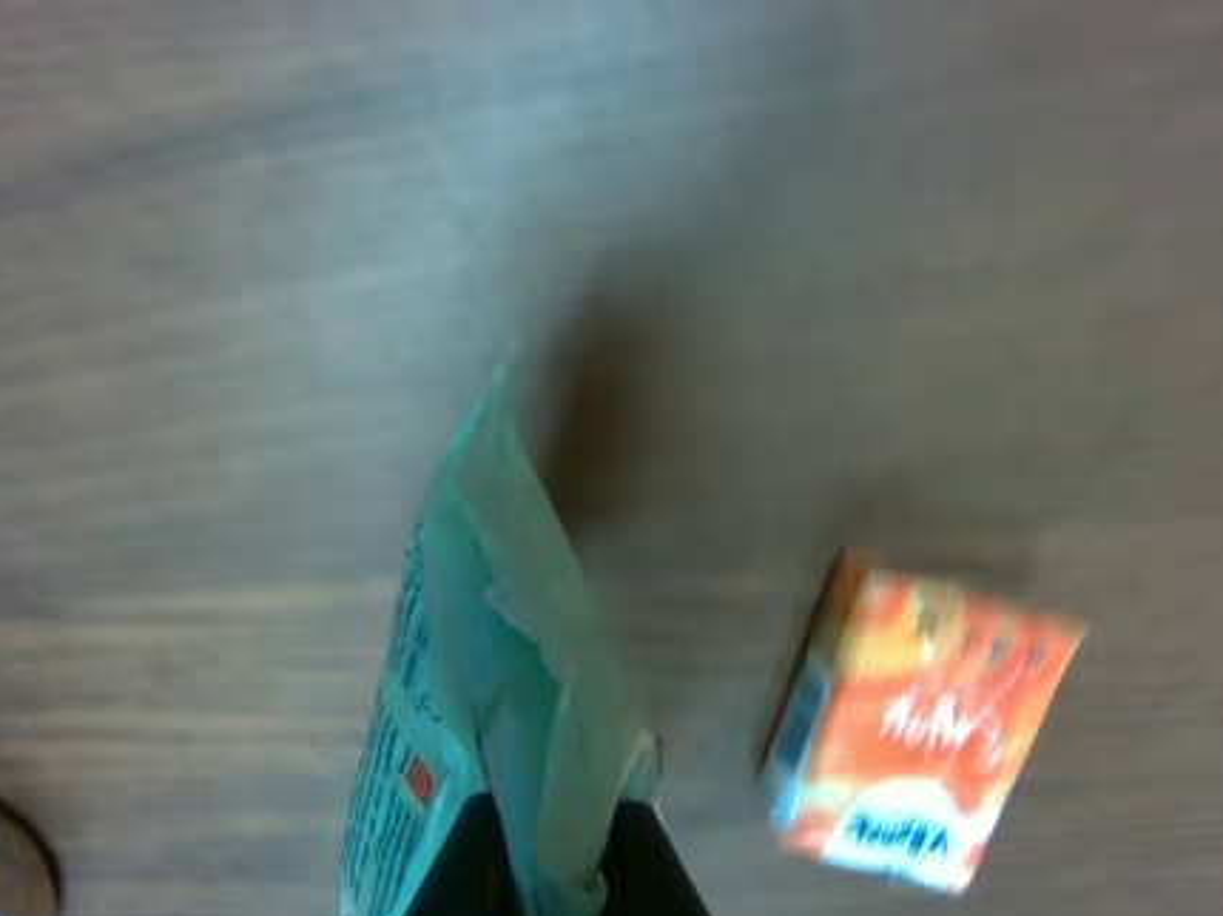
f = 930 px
1. will need to grip the orange packet, how wide is it
Use mm.
55 mm
2. Give me the depth of the orange packet. Use mm.
209 mm
